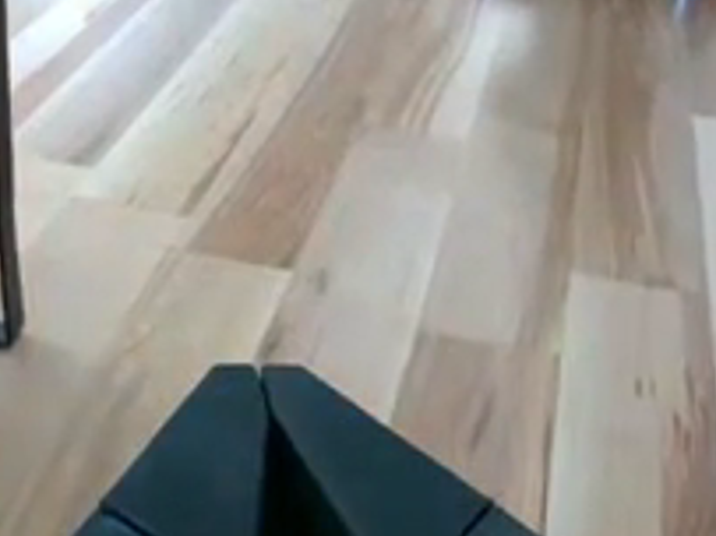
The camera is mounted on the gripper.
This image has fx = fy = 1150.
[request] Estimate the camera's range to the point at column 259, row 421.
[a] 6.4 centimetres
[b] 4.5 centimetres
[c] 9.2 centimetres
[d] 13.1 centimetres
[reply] [c]
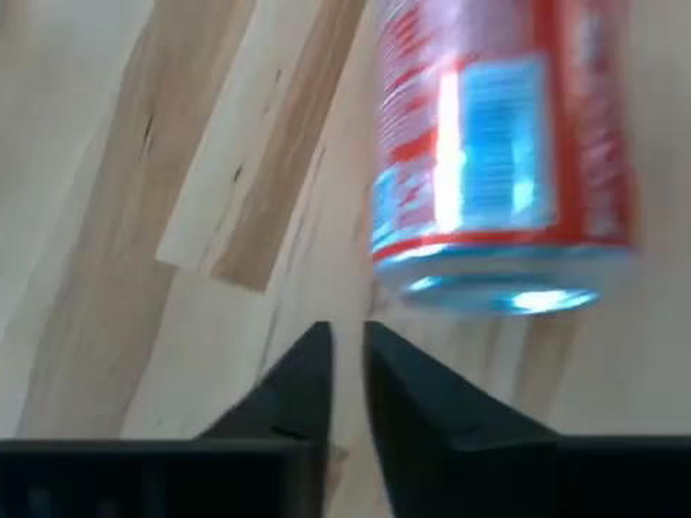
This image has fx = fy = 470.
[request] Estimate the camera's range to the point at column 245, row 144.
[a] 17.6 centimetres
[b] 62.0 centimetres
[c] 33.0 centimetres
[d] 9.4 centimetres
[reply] [a]
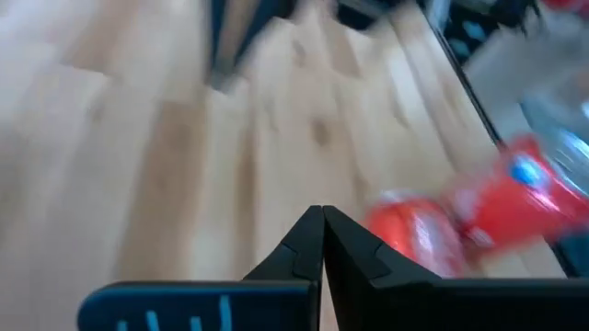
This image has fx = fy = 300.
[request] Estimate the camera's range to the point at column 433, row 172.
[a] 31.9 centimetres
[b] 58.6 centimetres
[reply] [a]
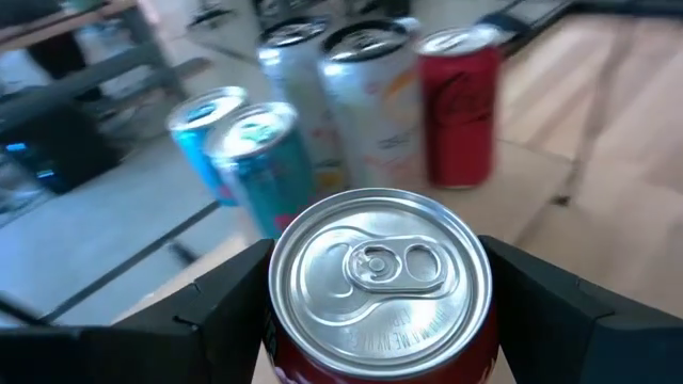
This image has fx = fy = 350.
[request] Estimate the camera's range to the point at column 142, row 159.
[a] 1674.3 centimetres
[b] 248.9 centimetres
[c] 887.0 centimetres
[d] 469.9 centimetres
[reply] [b]
